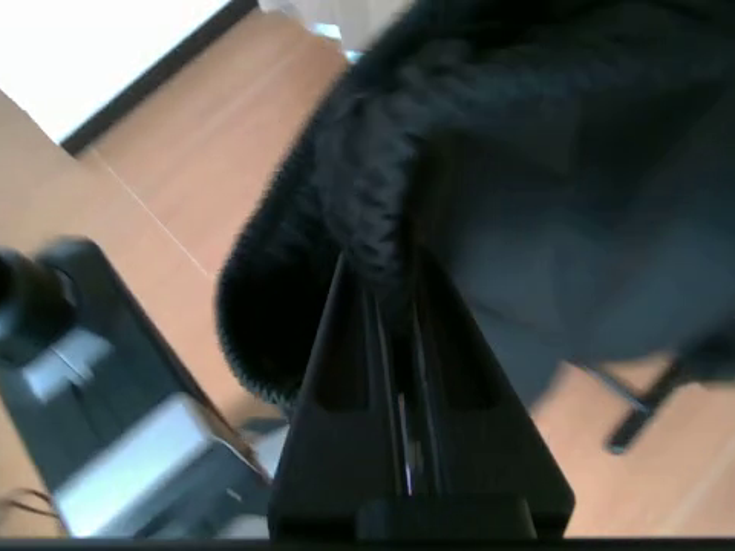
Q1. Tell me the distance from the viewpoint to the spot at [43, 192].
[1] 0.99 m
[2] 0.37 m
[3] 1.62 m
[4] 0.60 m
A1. 3

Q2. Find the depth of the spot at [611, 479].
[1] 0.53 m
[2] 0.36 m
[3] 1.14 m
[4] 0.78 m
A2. 3

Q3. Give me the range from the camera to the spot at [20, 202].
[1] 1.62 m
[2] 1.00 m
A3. 1

